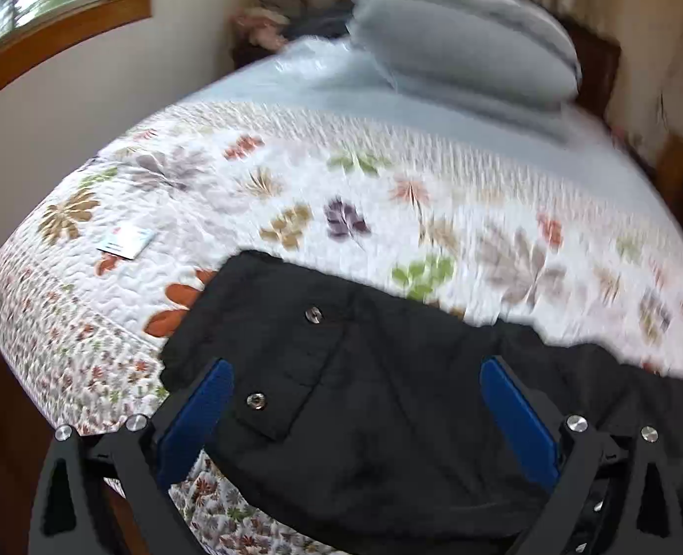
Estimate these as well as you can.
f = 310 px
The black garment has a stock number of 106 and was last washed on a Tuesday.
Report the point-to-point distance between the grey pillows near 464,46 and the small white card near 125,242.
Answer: 0.900m
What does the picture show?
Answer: A gripper with blue pads is held over a black garment with metal snaps, lying on a bed with a leaf-patterned quilt and pillows at the far end.
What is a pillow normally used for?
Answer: A pillow is normally used to support the head while resting or sleeping.
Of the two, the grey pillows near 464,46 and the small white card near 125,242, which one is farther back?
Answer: the grey pillows
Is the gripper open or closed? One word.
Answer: Open
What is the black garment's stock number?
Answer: The black garment's stock number is 106.
